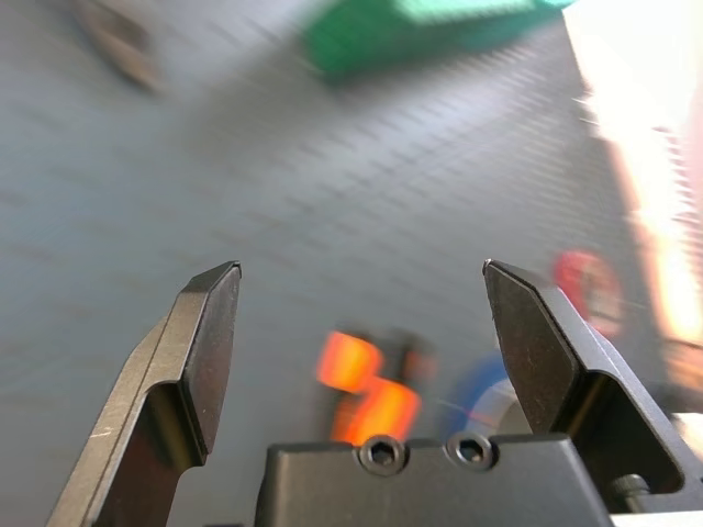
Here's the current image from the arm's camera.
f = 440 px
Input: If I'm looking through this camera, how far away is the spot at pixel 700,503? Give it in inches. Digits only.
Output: 2.4
